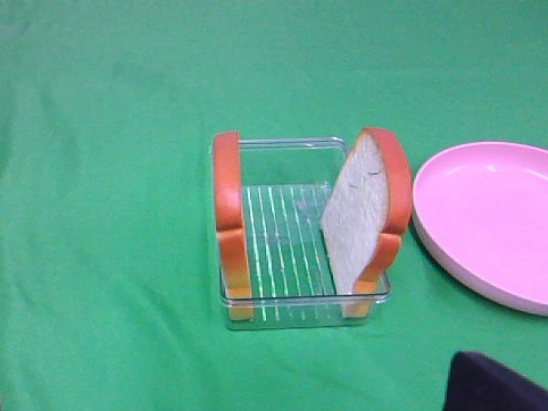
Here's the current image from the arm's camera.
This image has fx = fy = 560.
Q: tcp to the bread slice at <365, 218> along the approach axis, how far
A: 30.8 cm
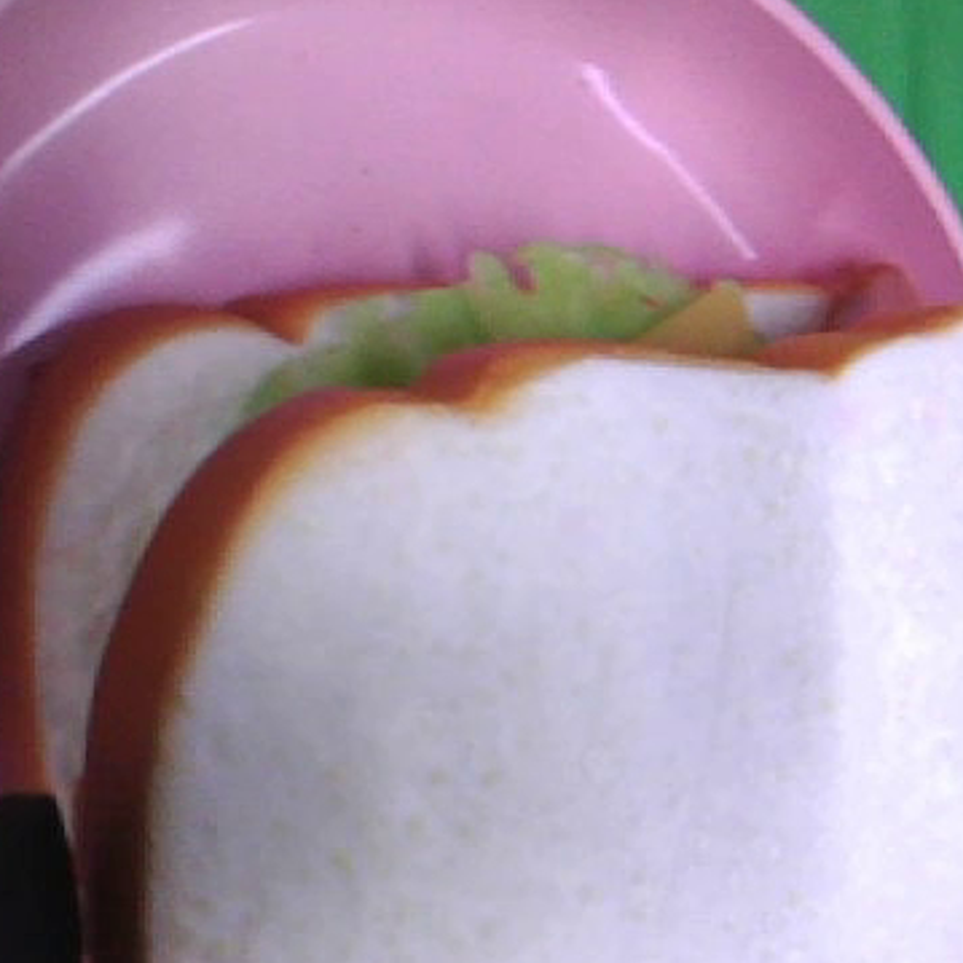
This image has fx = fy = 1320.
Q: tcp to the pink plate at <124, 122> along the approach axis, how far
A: 6.8 cm
